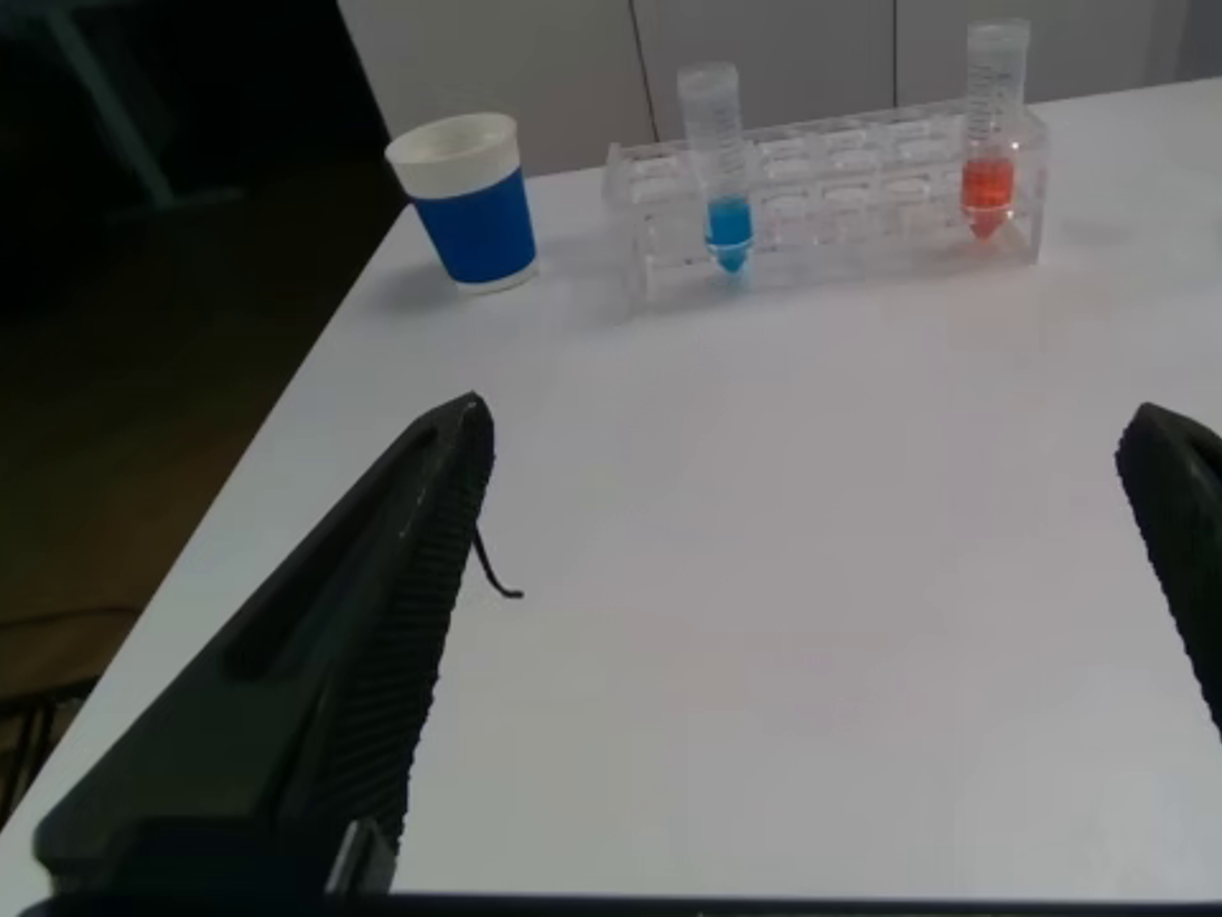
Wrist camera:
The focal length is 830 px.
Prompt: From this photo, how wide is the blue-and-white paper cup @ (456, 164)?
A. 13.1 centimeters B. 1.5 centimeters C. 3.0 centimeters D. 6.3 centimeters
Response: D

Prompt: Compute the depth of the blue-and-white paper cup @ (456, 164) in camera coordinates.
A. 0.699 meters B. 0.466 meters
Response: B

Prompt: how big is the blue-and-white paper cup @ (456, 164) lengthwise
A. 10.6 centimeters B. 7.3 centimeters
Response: A

